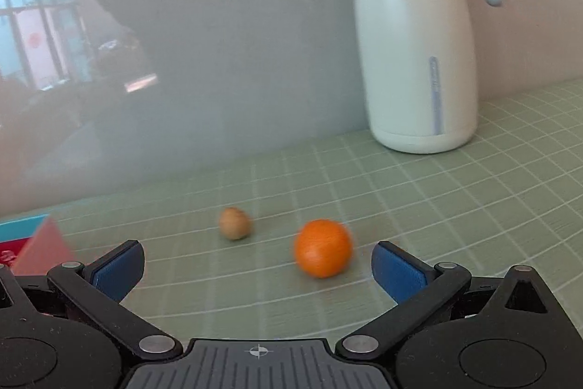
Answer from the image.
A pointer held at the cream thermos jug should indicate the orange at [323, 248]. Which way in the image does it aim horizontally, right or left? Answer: left
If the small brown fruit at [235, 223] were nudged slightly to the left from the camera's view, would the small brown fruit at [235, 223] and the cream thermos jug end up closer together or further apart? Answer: further apart
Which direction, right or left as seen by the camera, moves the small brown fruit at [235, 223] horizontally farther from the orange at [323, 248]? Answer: left
